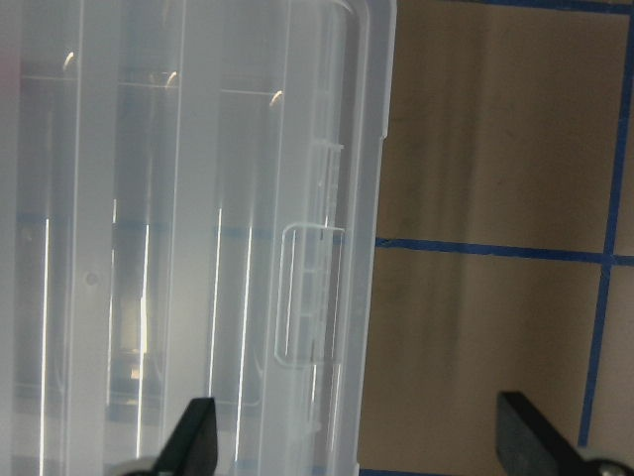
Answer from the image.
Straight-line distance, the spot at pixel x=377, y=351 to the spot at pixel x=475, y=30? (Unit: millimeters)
323 mm
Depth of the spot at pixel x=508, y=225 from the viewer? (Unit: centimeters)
44.9 cm
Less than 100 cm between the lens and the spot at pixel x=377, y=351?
yes
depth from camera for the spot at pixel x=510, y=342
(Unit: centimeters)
45.9 cm
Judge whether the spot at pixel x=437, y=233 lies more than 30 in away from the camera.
no
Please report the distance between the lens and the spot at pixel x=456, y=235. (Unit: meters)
0.450 m
